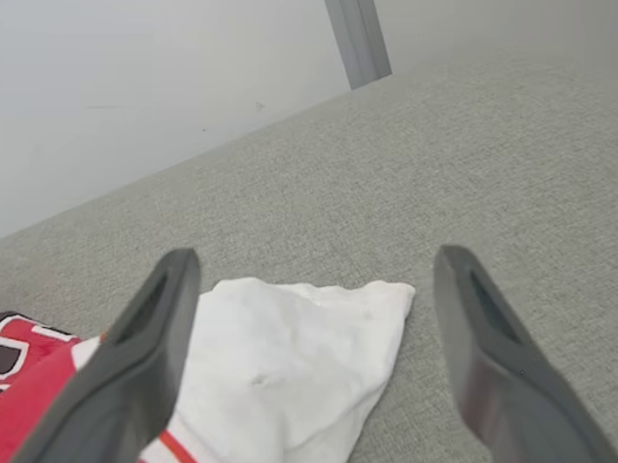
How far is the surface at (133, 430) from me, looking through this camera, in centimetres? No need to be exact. 8 centimetres or so.
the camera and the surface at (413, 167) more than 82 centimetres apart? No.
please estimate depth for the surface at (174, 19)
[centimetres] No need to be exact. The depth is 54 centimetres.
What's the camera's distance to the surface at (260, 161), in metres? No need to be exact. 0.39 metres.
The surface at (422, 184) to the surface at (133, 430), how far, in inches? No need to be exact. Somewhere around 10 inches.
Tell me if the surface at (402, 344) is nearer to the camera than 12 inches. Yes.
